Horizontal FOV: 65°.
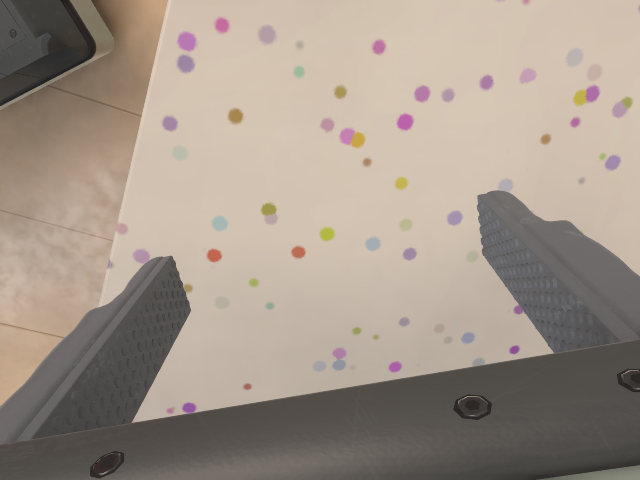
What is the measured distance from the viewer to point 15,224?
1.133 metres

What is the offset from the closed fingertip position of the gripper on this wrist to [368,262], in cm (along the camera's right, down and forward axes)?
(2.5, 0.7, 10.4)

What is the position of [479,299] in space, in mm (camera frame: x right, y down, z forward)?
(97, 36, 307)

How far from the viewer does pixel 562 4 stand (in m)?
0.242

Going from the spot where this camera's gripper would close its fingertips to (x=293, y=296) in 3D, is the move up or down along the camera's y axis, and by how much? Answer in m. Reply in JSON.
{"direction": "down", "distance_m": 0.027}

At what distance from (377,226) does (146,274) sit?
0.143 meters

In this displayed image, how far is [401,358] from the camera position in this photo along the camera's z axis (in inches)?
12.59

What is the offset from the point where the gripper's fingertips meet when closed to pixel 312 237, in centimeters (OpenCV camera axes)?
(-0.7, -0.7, 9.4)

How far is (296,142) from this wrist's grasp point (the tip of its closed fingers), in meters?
0.091

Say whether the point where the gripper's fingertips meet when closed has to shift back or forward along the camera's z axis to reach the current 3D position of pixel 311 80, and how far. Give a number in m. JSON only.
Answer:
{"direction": "forward", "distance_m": 0.060}

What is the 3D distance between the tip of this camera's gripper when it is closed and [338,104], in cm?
9.8

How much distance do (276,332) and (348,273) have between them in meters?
0.057

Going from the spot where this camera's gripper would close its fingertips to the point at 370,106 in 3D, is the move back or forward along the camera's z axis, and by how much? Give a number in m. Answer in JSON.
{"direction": "forward", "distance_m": 0.067}

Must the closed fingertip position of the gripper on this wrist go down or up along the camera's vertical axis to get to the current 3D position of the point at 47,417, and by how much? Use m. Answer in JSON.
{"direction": "down", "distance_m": 0.031}

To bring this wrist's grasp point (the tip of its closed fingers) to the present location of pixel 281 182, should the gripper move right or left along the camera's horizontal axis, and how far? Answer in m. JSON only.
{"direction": "left", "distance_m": 0.023}

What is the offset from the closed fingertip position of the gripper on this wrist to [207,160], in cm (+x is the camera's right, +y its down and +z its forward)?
(-6.0, -4.6, 7.1)

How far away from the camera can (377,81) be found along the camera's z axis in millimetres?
248

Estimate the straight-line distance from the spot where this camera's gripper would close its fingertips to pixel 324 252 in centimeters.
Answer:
9.9

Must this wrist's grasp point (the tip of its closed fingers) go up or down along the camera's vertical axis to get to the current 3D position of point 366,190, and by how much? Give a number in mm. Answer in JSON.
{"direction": "up", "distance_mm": 32}

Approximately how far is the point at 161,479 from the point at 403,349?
0.868 ft
